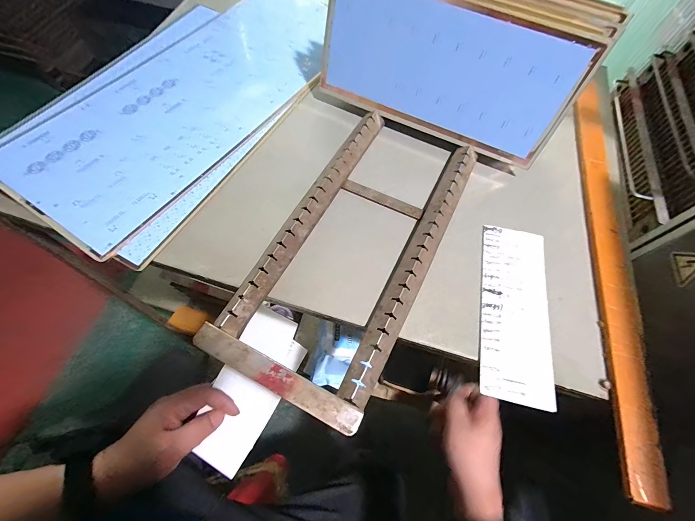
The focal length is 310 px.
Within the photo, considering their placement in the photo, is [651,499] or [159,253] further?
[159,253]

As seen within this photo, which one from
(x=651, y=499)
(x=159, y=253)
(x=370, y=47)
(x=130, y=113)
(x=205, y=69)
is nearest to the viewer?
(x=651, y=499)

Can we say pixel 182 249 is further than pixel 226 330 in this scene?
Yes

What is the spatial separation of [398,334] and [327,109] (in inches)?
14.16

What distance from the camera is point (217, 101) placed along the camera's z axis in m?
0.50

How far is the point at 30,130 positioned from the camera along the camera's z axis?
0.44 m

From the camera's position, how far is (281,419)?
1.00 m

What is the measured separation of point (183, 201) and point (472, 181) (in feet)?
1.29

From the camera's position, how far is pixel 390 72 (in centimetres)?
43.4

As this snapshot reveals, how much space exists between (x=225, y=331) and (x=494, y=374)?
280 mm

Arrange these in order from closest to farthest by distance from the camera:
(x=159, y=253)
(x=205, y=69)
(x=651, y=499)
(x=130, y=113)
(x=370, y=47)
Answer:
(x=651, y=499), (x=159, y=253), (x=370, y=47), (x=130, y=113), (x=205, y=69)

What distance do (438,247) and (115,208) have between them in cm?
40.5

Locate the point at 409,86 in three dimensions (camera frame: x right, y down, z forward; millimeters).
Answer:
(87, -242, 435)

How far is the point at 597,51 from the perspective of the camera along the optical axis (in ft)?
1.10

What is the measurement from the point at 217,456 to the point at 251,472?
2.057ft

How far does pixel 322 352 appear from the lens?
0.49m

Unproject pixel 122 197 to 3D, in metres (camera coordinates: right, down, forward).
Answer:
(-0.288, -0.080, 0.400)

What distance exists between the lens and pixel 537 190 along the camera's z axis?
43.9 centimetres

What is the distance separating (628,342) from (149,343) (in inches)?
50.09

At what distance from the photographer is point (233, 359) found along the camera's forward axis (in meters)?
0.30

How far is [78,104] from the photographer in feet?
1.52

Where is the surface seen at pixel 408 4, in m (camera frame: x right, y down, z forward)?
(0.074, -0.313, 0.382)

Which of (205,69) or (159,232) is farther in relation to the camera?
(205,69)
